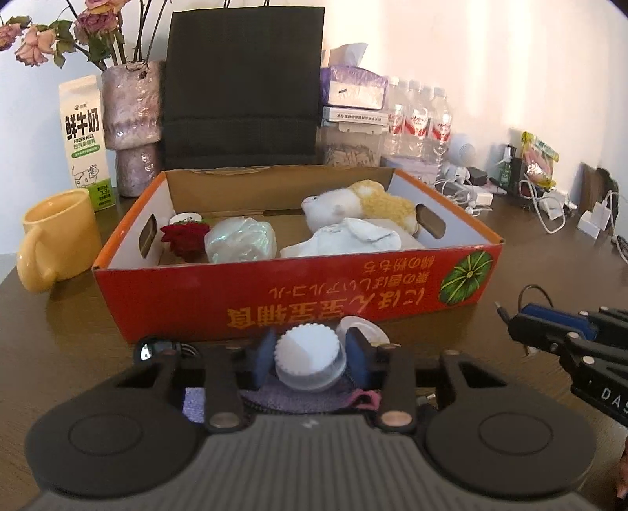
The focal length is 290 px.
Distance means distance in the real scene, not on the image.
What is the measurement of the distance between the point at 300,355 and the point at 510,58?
0.888 metres

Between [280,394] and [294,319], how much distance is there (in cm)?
7.4

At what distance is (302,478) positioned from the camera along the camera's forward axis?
42mm

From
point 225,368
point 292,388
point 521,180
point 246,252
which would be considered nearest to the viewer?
point 225,368

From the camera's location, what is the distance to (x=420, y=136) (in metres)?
0.555

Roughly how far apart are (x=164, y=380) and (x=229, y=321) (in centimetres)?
12.4

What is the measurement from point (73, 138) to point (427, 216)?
53.4 cm

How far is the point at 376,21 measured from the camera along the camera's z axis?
448 mm

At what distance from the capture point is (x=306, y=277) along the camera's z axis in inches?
7.45

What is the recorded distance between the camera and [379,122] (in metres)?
0.424

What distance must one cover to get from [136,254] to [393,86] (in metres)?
0.552

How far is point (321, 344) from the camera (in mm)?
151

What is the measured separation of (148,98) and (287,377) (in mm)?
475

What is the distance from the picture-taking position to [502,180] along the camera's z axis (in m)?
0.660

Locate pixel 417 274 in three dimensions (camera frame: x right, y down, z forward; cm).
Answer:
(8.0, 0.9, 21.3)

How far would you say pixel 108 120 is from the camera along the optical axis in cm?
35.9

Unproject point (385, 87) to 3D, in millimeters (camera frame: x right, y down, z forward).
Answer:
(123, -292, 418)

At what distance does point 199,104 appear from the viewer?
15.69 inches

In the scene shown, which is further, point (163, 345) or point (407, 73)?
point (407, 73)

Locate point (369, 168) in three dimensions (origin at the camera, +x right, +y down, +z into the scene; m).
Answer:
(0.082, -0.134, 0.400)

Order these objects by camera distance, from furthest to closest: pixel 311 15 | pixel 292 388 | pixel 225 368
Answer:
pixel 311 15 → pixel 292 388 → pixel 225 368

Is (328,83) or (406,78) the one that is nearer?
(328,83)
